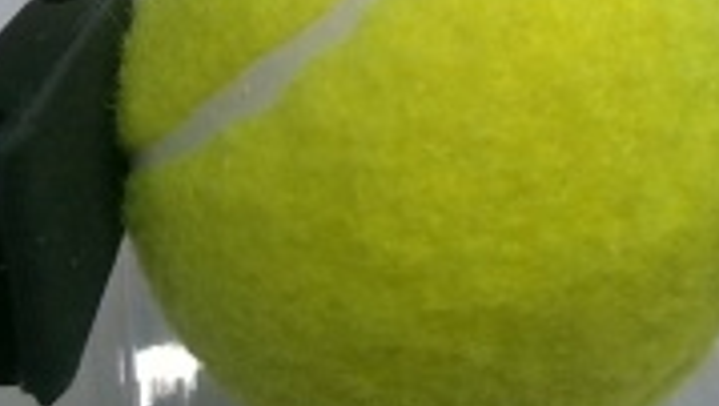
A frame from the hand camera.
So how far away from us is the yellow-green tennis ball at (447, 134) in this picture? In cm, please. Somewhere near 7.2 centimetres.
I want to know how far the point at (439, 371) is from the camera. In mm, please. Its depth is about 79 millimetres.
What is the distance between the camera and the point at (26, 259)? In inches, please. It's about 3.1 inches away.
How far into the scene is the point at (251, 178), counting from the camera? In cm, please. Its depth is about 7.9 centimetres.
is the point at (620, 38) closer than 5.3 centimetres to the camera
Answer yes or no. No
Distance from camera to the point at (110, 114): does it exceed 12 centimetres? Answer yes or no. No
